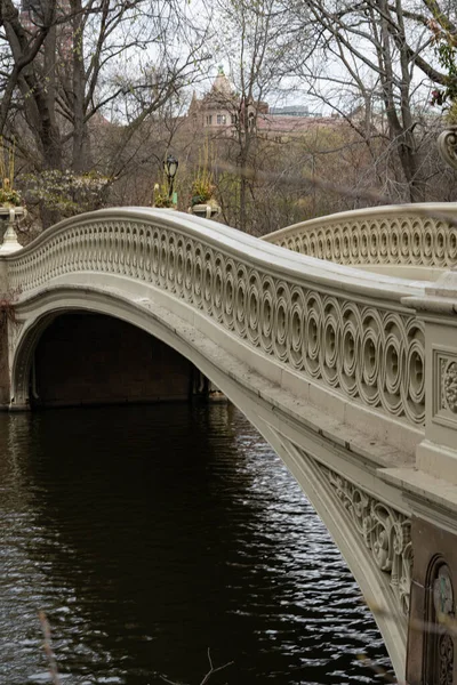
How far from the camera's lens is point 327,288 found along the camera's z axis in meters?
5.87

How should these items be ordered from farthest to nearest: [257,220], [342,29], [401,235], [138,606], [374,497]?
[257,220]
[342,29]
[401,235]
[138,606]
[374,497]

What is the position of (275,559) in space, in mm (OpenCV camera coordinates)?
(406, 1862, 9734)

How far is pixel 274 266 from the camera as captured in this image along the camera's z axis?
269 inches

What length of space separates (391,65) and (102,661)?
44.8ft

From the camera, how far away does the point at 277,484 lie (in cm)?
1311

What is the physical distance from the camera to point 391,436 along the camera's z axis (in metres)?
4.97

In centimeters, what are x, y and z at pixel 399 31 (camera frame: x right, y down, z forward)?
(272, -496, 1814)

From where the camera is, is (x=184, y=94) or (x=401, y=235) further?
(x=184, y=94)

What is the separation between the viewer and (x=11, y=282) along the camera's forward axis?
1952 centimetres

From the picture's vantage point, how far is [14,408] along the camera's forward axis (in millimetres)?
19297

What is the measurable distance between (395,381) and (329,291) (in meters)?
1.01

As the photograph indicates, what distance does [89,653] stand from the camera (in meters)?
7.54

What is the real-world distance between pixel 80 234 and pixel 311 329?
8808 millimetres

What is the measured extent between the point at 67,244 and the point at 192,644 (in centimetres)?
877

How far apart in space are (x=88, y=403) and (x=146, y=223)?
9.22 m

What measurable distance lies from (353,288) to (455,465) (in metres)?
1.51

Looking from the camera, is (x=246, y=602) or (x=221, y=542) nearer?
(x=246, y=602)

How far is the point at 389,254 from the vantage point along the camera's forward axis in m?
13.5

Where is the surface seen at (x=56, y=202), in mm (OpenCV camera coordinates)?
(-3389, -2759, 22422)

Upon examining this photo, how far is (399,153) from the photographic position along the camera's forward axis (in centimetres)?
1916

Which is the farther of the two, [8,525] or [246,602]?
[8,525]

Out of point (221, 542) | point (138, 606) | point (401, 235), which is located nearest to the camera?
point (138, 606)
